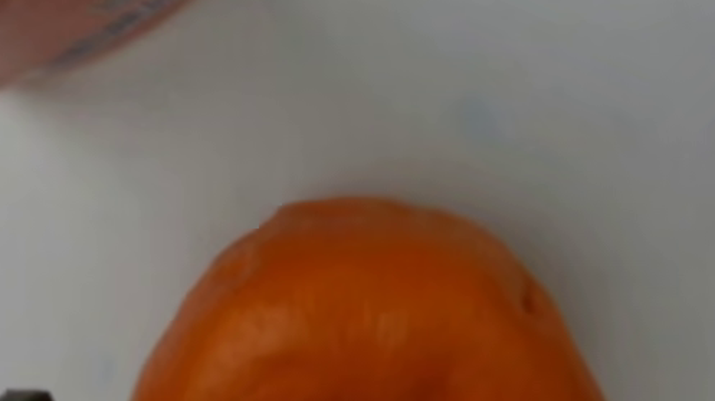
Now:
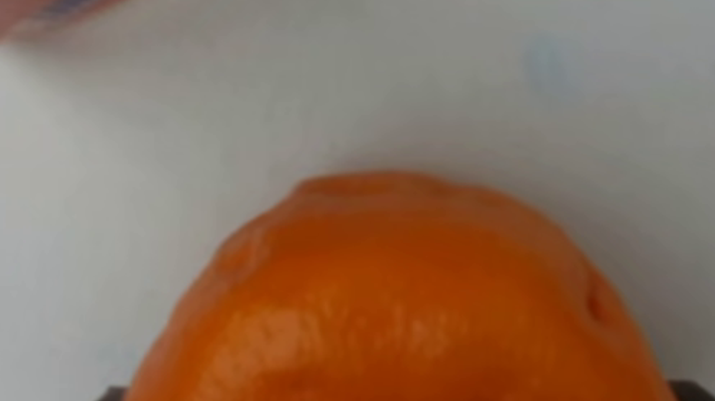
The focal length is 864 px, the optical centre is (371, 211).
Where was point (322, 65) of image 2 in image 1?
[286, 110]
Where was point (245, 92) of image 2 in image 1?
[218, 131]
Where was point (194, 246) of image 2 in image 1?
[170, 264]
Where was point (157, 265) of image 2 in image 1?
[137, 280]
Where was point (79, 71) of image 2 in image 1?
[74, 110]
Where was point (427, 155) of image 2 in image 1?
[375, 188]
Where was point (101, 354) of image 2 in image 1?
[84, 359]
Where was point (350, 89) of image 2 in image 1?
[309, 131]
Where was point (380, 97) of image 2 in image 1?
[335, 137]
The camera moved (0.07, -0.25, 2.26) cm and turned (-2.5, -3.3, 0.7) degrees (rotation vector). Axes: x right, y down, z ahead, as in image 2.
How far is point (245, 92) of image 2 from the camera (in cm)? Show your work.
Same point in image 1: (218, 131)
Lens distortion: small
With the camera's turn undone = (218, 131) rotated by (2.5, 3.3, -0.7) degrees = (267, 95)
Disparity in x = 267 - 245 = 22 px
Pixels from centre = 267 - 371 = -104 px
Depth = (focal length * move right - pixels from centre * move ahead) / disparity = (864 * 0.07 - (-104) * 2.26) / 22 = (60.48 - (-235.04)) / 22 = 295.52 / 22 = 13.4 cm
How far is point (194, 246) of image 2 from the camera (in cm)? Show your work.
Same point in image 1: (170, 264)
Lens distortion: small
With the camera's turn undone = (170, 264) rotated by (2.5, 3.3, -0.7) degrees = (223, 228)
Disparity in x = 223 - 194 = 29 px
Pixels from centre = 223 - 371 = -148 px
Depth = (focal length * move right - pixels from centre * move ahead) / disparity = (864 * 0.07 - (-148) * 2.26) / 29 = (60.48 - (-334.48)) / 29 = 394.96 / 29 = 13.6 cm
